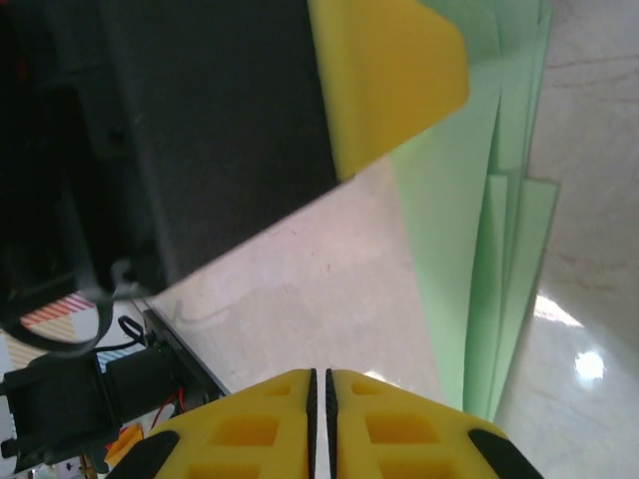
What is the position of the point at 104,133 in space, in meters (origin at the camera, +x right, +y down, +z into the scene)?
(-0.038, -0.019, 0.070)

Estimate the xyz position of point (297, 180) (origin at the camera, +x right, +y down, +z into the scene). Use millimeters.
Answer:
(-3, -10, 64)

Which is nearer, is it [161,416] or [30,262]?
[30,262]

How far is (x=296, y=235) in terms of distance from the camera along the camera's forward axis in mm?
190

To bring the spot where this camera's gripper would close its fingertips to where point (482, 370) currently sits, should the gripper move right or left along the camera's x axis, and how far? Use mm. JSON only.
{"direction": "right", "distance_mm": 51}

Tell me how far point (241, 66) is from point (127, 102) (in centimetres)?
1.9

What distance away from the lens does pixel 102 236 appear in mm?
76

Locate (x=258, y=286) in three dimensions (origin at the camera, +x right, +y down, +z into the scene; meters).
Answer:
(-0.034, 0.027, 0.234)

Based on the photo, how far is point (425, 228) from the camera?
12.7cm

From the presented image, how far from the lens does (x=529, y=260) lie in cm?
10.3

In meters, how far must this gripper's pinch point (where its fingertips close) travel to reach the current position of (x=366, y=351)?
0.076

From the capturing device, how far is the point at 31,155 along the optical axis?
0.228ft

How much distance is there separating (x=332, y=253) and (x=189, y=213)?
0.355 feet

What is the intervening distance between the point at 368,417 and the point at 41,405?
1.171 feet

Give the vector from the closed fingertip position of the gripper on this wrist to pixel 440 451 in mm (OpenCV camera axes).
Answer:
(17, -5, -36)

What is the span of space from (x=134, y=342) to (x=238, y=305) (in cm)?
24.0

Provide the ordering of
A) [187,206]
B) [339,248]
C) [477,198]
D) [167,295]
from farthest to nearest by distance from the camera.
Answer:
[167,295], [339,248], [477,198], [187,206]

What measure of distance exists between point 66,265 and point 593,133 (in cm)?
11.5

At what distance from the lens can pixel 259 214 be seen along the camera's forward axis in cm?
6.5

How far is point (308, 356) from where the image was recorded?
0.204 m

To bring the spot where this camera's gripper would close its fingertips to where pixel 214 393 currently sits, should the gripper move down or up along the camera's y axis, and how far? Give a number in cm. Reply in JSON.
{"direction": "down", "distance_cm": 9.8}

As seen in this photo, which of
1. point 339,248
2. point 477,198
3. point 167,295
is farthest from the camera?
point 167,295

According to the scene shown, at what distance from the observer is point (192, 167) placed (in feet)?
0.210

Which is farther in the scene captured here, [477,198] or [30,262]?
[477,198]

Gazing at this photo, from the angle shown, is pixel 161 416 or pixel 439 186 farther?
pixel 161 416

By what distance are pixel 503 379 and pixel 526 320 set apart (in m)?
0.022

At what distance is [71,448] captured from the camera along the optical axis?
1.054ft
